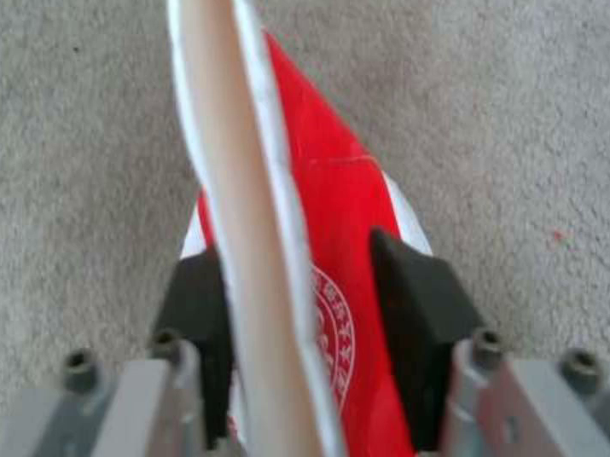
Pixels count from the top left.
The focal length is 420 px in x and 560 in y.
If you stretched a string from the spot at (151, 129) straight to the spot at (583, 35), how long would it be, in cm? 19.6
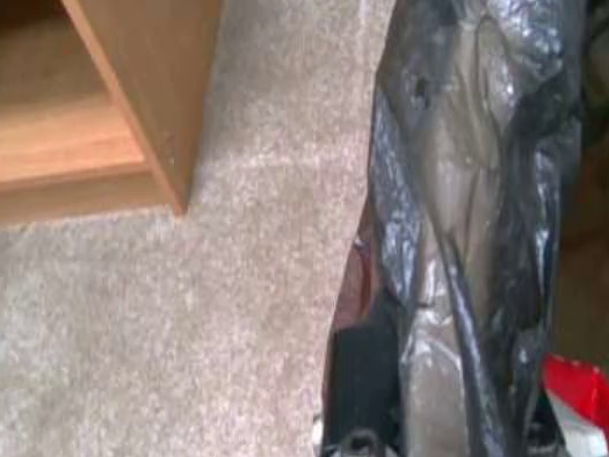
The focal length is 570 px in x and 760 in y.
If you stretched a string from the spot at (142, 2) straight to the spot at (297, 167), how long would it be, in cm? 20.6
